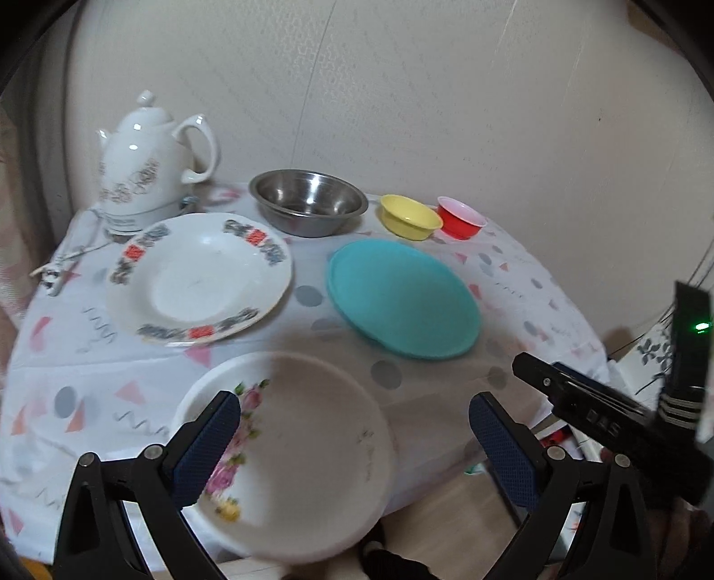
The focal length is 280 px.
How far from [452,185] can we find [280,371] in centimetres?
67.9

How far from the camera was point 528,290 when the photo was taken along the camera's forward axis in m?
0.454

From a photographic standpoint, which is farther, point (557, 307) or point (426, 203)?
point (426, 203)

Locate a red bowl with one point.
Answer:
(462, 219)

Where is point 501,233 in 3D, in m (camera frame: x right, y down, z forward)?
(0.372, -0.151, 0.633)

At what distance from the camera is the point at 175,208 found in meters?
0.304

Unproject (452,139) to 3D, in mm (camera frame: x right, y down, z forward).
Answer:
(231, -373, 574)

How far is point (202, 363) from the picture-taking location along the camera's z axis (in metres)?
0.185

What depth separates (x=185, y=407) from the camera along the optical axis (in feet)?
0.492

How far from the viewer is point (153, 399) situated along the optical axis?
0.148m

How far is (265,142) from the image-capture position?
43.2 cm

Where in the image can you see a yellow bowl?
(410, 216)

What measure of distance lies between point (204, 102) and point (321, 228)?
0.311 metres

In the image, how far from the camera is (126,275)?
211mm

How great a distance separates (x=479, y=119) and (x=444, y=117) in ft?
0.380

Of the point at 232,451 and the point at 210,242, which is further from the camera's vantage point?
the point at 210,242

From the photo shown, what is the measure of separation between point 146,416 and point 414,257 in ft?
1.178

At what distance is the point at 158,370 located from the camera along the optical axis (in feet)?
0.541

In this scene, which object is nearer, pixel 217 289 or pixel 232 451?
pixel 232 451

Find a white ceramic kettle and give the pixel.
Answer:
(149, 164)

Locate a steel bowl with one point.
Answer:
(308, 207)
